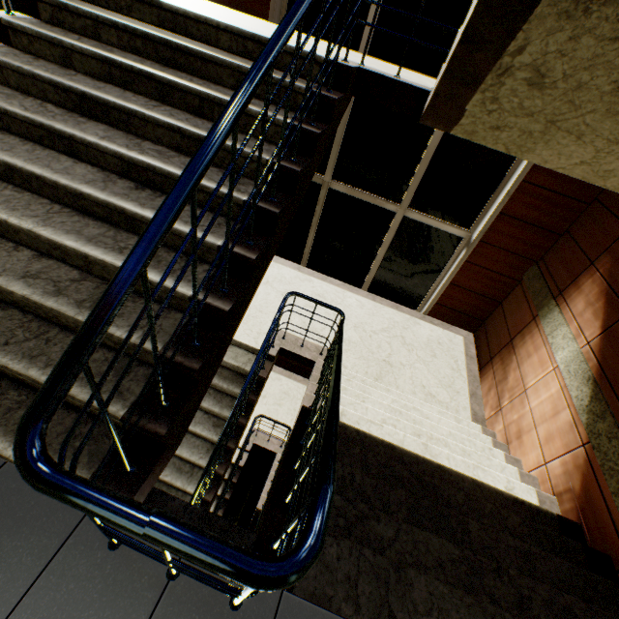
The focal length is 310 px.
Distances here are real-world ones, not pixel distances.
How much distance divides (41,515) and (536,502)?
3907 mm

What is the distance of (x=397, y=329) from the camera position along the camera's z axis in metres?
5.71

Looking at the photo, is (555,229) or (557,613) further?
(555,229)

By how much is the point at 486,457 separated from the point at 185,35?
4.94 metres

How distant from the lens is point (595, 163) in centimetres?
207

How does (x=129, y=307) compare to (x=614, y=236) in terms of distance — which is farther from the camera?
(x=614, y=236)

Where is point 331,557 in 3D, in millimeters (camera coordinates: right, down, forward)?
(112, 1274, 1590)

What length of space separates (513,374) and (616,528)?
2.20 metres

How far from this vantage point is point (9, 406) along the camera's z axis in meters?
1.57

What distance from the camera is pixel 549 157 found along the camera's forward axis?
219 cm

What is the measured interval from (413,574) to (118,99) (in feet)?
11.2

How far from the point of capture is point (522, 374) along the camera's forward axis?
14.1ft

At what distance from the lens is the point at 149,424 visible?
4.94ft

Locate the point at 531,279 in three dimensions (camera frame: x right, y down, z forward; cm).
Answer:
(353, -48, 492)

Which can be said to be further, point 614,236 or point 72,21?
point 614,236

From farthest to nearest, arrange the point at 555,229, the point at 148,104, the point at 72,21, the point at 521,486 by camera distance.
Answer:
the point at 555,229
the point at 521,486
the point at 72,21
the point at 148,104

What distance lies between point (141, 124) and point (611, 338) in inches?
184

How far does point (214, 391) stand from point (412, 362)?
3214mm

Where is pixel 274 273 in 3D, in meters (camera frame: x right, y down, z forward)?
(-0.69, -0.71, 6.02)

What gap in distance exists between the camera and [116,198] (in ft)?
6.16

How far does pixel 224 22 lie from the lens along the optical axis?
2338 millimetres

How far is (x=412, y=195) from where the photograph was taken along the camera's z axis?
507 cm

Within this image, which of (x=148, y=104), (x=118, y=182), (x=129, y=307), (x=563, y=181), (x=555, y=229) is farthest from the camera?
(x=555, y=229)
